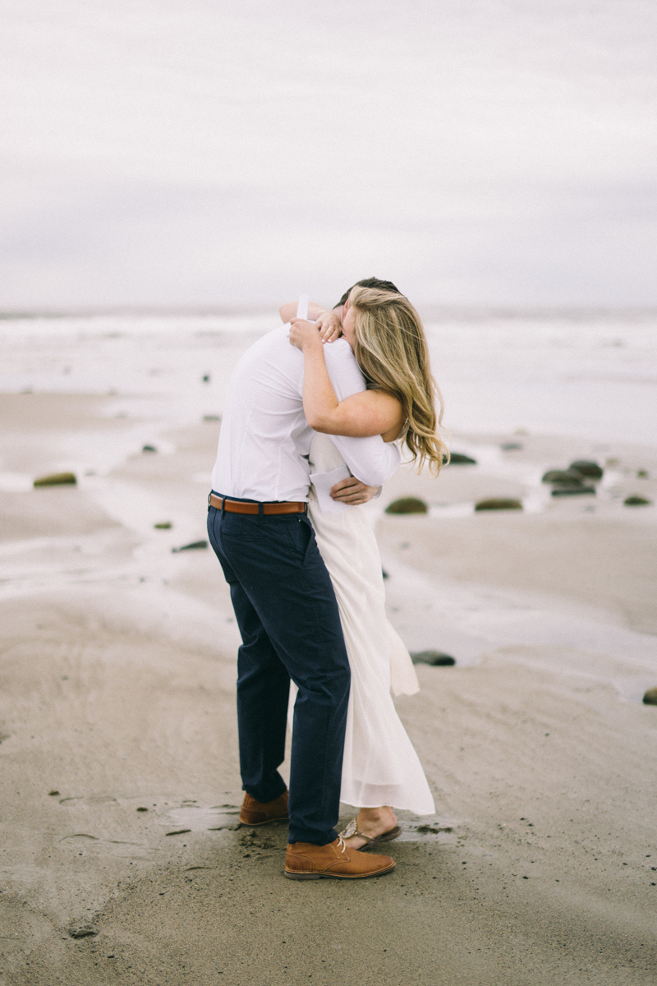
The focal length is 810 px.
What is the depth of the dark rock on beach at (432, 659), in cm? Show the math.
Opposite edges: (410, 657), (454, 658)
True span ≈ 27.3 cm
Apparent span = √((454 - 410)² + (658 - 657)²) = 44 px
Depth = focal length × true span / apparent span = 810 × 27.3 / 44 = 502.6 cm
